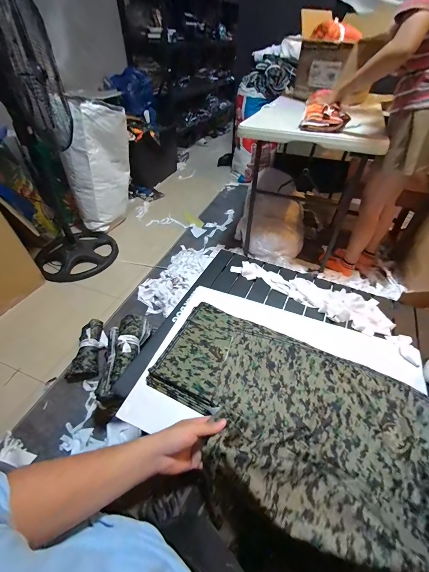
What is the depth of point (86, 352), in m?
1.087
